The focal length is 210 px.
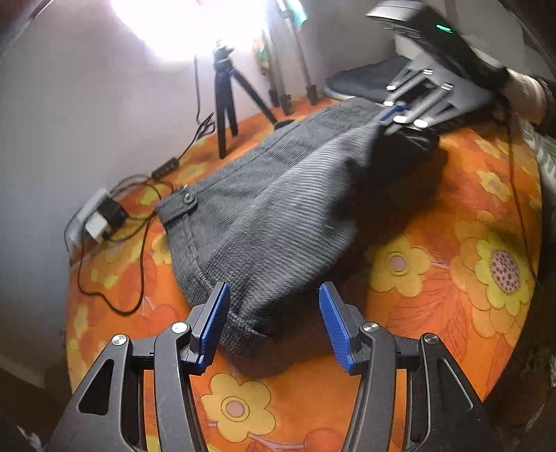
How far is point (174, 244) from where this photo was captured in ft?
0.746

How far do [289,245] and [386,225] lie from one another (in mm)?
119

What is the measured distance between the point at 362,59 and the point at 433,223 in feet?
2.090

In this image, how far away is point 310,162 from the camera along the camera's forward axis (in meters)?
0.171

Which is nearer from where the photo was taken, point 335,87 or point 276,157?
point 276,157

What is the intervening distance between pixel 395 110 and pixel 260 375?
10.62 inches

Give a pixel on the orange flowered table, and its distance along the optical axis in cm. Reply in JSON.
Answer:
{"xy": [452, 243], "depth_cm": 16.4}

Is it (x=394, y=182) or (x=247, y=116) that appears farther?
(x=247, y=116)

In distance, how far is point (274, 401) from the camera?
128mm

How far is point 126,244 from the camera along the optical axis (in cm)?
29.4

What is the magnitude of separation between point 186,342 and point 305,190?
0.422 feet

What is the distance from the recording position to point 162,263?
244 mm

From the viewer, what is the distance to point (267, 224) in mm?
161

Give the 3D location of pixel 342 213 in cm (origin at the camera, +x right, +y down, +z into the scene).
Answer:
(5.1, -1.3, 15.4)

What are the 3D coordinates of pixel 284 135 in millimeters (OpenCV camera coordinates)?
(15, -140, 293)

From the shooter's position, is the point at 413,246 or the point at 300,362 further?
the point at 413,246

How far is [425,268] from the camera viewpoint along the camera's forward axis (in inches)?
6.33

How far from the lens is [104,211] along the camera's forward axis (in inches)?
12.35
